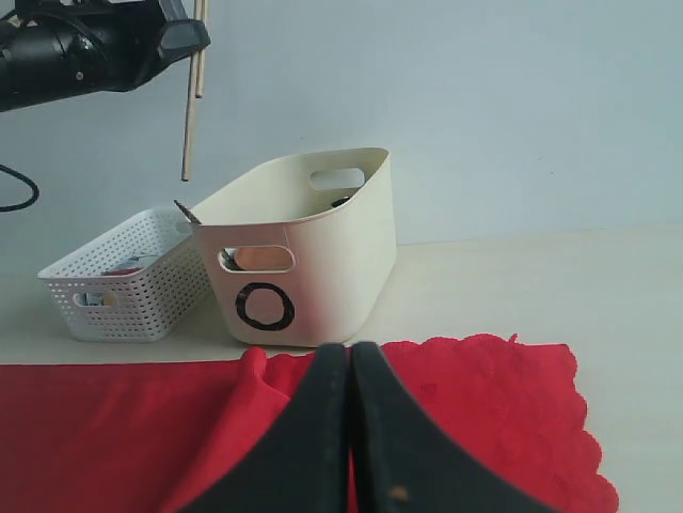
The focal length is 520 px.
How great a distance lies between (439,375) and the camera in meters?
0.424

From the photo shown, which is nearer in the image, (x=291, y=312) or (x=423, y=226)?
(x=291, y=312)

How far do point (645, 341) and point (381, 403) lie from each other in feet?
1.436

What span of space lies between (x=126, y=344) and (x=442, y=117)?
45.0 centimetres

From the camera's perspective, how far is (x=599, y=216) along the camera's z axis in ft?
2.093

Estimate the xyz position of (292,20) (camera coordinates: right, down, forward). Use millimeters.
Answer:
(-55, -251, 617)

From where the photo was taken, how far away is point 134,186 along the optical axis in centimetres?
77.0

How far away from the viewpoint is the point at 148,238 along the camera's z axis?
0.756 meters

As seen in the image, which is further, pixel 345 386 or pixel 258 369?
pixel 258 369

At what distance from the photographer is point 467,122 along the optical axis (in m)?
0.623

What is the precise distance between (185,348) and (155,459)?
0.567 ft

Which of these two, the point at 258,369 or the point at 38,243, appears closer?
the point at 258,369

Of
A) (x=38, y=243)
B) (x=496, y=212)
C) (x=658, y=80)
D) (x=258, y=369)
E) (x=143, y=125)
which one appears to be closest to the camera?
(x=258, y=369)

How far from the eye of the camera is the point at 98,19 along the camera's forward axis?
34.1cm

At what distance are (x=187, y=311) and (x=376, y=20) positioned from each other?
40.4cm

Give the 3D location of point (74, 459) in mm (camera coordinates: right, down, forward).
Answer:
(-211, 177, 421)

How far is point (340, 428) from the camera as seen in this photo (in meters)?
0.084

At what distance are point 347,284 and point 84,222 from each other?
517 millimetres

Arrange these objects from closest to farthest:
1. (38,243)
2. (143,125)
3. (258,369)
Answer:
(258,369), (143,125), (38,243)

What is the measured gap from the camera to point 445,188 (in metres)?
0.663

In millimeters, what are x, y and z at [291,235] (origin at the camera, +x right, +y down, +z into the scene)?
(-42, 0, 456)

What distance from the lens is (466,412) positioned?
1.246 feet

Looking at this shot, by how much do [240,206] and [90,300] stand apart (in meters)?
0.196
